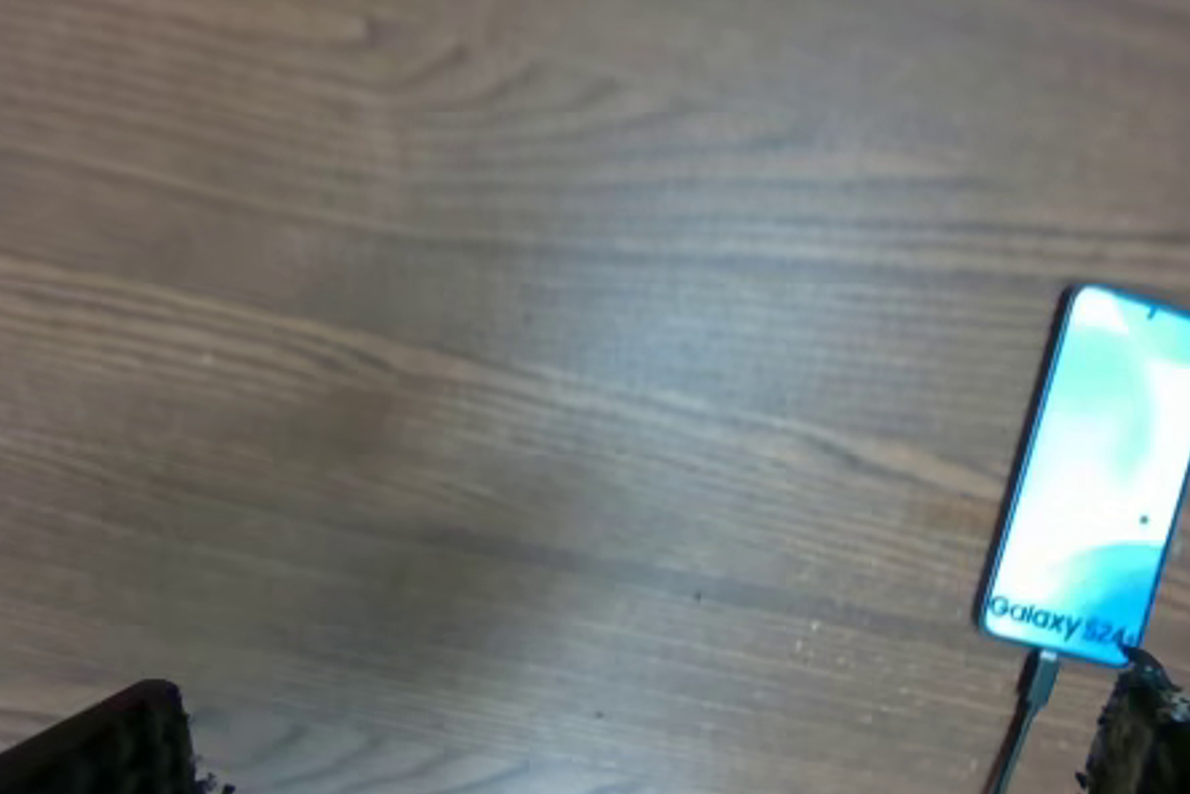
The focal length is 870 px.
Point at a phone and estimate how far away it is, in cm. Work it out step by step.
Location: (1135, 354)
Edges: (1052, 647), (1151, 300)
Size in pixels = √((1151 − 1052)² + (647 − 300)²) = 361 px
True size ≈ 15.6 cm
Depth = focal length × true size ÷ size in pixels = 870 × 15.6 ÷ 361 = 37.6 cm
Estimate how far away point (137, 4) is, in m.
0.333
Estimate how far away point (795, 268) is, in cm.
36.4
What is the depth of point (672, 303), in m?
0.360
